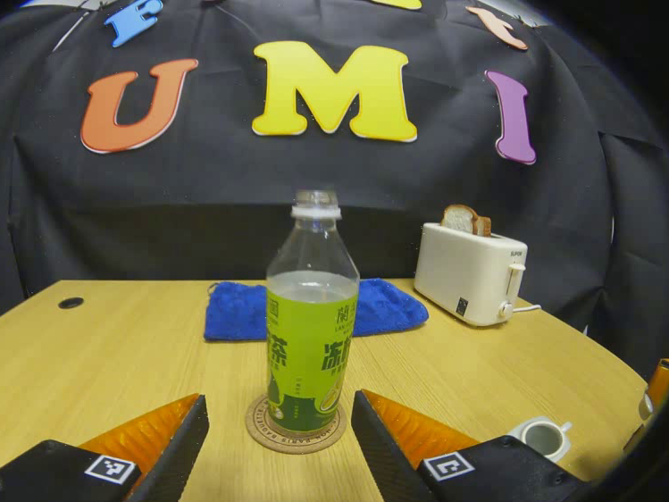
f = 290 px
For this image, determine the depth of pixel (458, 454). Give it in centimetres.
6.9 cm
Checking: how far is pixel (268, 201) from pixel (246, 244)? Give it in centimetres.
10.3 cm
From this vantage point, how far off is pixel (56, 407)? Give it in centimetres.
12.5 cm
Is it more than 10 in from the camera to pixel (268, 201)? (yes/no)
Yes
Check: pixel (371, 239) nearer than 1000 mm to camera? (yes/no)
Yes
